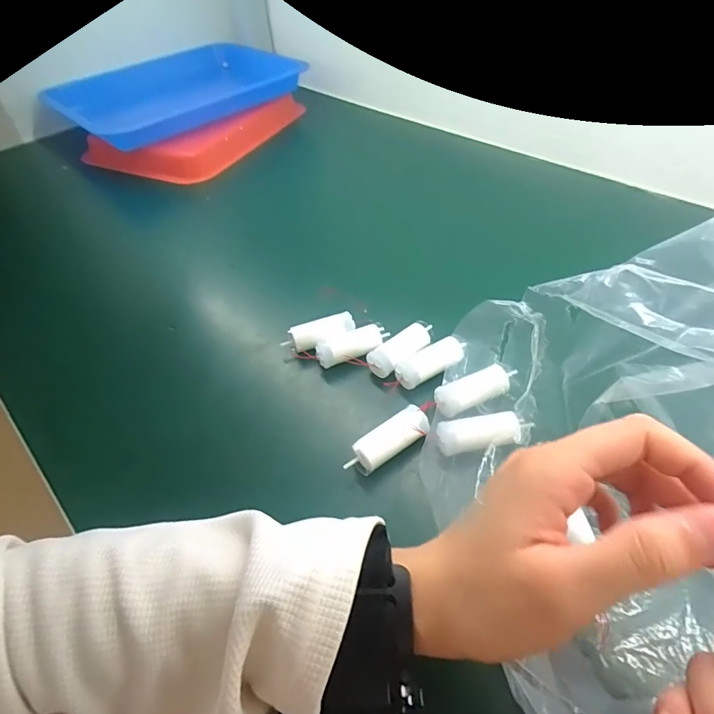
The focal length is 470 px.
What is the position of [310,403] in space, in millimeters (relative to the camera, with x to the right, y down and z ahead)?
(-33, 33, 337)

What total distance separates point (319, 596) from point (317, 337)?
0.212 metres

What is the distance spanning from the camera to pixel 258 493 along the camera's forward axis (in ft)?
0.955

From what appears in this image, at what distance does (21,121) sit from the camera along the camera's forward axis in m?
0.745

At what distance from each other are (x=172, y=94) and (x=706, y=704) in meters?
0.905

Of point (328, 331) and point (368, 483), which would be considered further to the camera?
point (328, 331)

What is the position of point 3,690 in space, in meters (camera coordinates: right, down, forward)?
(-0.140, 0.132, 0.187)

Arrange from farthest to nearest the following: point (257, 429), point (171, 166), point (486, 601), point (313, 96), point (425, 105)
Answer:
point (425, 105) > point (313, 96) > point (171, 166) > point (257, 429) > point (486, 601)

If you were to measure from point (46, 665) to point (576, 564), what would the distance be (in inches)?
8.18

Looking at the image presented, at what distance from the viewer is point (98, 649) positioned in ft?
0.625

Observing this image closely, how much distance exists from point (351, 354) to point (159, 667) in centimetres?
21.9

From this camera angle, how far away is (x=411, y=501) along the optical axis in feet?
0.996

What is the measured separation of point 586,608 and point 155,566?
0.166 metres

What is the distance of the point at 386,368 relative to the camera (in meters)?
0.340

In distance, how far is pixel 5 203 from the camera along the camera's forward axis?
2.276ft

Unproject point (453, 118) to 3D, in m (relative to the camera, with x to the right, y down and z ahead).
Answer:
(0.209, -0.520, 1.025)

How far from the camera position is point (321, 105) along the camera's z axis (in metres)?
0.745

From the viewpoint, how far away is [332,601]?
0.169 meters

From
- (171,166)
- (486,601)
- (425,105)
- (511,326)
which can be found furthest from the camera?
(425,105)

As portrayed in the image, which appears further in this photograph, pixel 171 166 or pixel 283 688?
pixel 171 166

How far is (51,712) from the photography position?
0.197 m

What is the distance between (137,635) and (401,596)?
106 millimetres

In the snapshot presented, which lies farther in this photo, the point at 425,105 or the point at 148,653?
the point at 425,105
